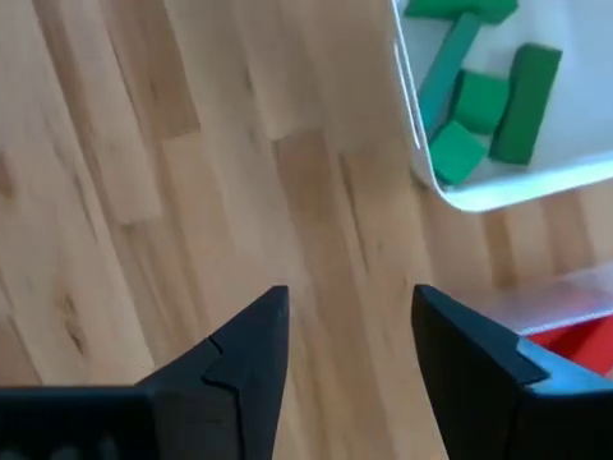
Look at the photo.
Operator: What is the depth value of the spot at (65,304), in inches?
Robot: 12.4
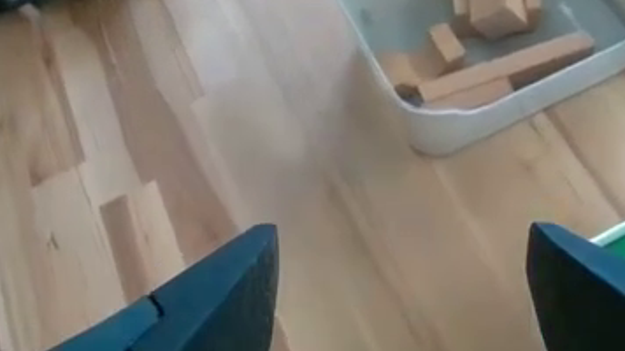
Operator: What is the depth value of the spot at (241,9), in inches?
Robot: 18.3
